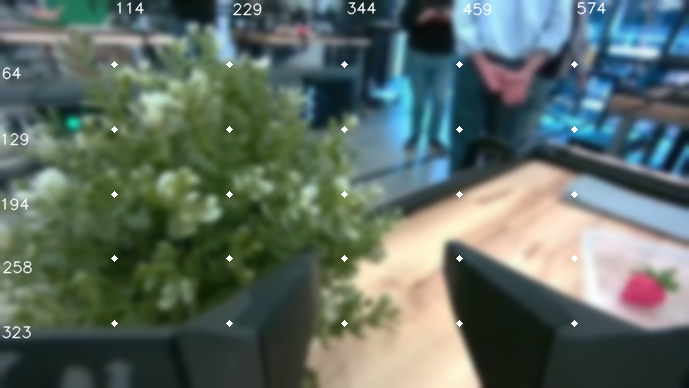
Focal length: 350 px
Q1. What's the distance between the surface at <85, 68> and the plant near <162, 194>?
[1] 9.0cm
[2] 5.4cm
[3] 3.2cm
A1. [1]

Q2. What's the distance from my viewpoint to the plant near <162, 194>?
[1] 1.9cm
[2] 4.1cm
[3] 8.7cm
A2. [3]

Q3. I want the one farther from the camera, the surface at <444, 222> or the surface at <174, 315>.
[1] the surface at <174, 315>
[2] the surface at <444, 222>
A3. [2]

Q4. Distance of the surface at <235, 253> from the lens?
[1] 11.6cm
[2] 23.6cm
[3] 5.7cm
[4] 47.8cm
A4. [1]

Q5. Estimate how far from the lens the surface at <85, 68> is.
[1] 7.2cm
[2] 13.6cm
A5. [2]

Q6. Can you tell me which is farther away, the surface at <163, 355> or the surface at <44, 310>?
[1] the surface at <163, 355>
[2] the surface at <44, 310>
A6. [2]

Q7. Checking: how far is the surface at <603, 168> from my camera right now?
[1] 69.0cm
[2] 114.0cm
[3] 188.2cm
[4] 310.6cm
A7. [1]

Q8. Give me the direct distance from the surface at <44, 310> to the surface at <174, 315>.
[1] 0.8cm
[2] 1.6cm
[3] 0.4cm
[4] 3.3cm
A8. [4]

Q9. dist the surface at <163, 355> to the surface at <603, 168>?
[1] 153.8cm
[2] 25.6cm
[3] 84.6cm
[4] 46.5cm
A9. [3]

